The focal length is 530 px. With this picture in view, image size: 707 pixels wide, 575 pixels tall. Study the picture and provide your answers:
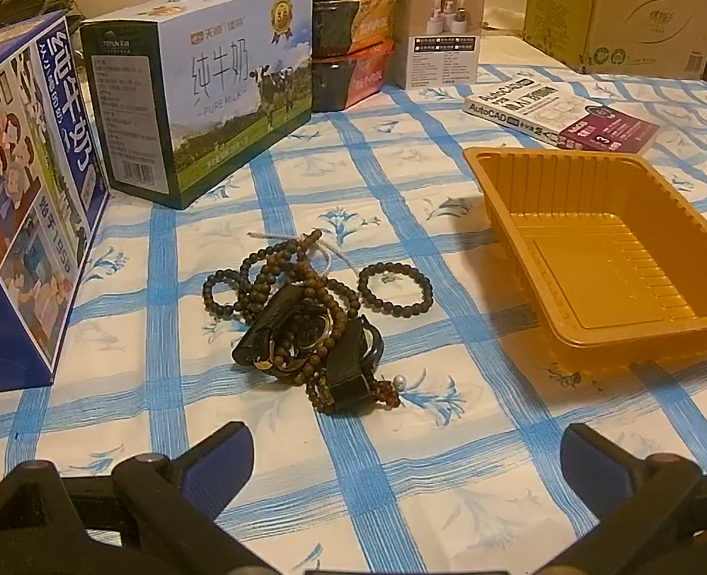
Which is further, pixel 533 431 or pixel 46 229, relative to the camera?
pixel 46 229

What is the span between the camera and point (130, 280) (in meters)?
0.442

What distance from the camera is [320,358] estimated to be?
355 millimetres

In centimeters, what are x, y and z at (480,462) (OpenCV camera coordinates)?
(7.6, 10.6, 30.3)

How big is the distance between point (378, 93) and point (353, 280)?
0.447 metres

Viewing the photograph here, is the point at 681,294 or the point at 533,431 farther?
the point at 681,294

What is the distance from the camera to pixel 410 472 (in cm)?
29.9

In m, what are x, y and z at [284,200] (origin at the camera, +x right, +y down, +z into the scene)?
(-0.071, -0.088, 0.533)

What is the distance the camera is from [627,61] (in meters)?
0.948

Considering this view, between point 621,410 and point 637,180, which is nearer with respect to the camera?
point 621,410

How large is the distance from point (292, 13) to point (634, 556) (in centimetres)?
64.8

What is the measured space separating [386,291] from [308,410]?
132 millimetres

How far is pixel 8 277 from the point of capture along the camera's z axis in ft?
1.009

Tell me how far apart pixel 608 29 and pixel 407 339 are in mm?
899

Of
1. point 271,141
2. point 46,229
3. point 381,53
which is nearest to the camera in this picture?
point 46,229

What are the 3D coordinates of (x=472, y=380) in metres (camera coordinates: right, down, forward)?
(0.081, 0.064, 0.353)

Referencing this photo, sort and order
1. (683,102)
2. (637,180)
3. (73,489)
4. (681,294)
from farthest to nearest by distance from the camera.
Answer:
(683,102) → (637,180) → (681,294) → (73,489)

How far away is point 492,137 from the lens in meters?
0.660

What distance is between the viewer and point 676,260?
0.428m

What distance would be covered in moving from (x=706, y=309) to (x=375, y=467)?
320 mm

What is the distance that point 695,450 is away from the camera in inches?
11.60

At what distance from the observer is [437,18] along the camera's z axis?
2.412 feet

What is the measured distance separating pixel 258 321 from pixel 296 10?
1.365ft
